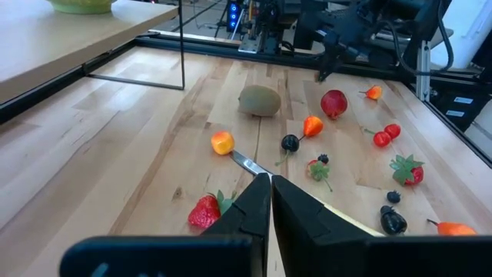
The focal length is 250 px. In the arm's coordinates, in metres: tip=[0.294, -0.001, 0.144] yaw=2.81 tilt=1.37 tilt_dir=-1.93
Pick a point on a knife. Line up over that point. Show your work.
Knife: pixel (248, 165)
Going straight down, the gripper lands: below the image
Error right in the image ≈ 0.004 m
Error up in the image ≈ 0.179 m
Image right, in the arm's axes = (cos(yaw), sin(yaw)) = (cos(2.81), sin(2.81)) = (-0.946, 0.326)
Image up, in the arm's axes = (-sin(yaw), cos(yaw)) = (-0.326, -0.946)
Move = error right · image right + error up · image up = 0.004 · (-0.946, 0.326) + 0.179 · (-0.326, -0.946) = (-0.062, -0.168) m
Goal = tip + move = (0.294, -0.001) + (-0.062, -0.168) = (0.232, -0.169) m
Distance to move = √((-0.062)² + (-0.168)²) = 0.179 m
Lined up before moving (within 0.02 m)? 0.179 ≥ 0.02, so no
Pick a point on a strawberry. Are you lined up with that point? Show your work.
Strawberry: pixel (409, 169)
Going straight down, the gripper lands: below the image
Error right in the image ≈ 0.212 m
Error up in the image ≈ 0.173 m
Image right, in the arm's axes = (cos(yaw), sin(yaw)) = (cos(2.81), sin(2.81)) = (-0.946, 0.326)
Image up, in the arm's axes = (-sin(yaw), cos(yaw)) = (-0.326, -0.946)
Move = error right · image right + error up · image up = 0.212 · (-0.946, 0.326) + 0.173 · (-0.326, -0.946) = (-0.257, -0.095) m
Goal = tip + move = (0.294, -0.001) + (-0.257, -0.095) = (0.037, -0.096) m
Distance to move = √((-0.257)² + (-0.095)²) = 0.274 m
Lined up (within 0.02 m)? 0.274 ≥ 0.02, so no
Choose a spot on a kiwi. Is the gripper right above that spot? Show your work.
Kiwi: pixel (258, 99)
Going straight down, the gripper lands: below the image
Error right in the image ≈ 0.016 m
Error up in the image ≈ 0.306 m
Image right, in the arm's axes = (cos(yaw), sin(yaw)) = (cos(2.81), sin(2.81)) = (-0.946, 0.326)
Image up, in the arm's axes = (-sin(yaw), cos(yaw)) = (-0.326, -0.946)
Move = error right · image right + error up · image up = 0.016 · (-0.946, 0.326) + 0.306 · (-0.326, -0.946) = (-0.115, -0.284) m
Goal = tip + move = (0.294, -0.001) + (-0.115, -0.284) = (0.179, -0.285) m
Distance to move = √((-0.115)² + (-0.284)²) = 0.306 m
Lined up (within 0.02 m)? 0.306 ≥ 0.02, so no
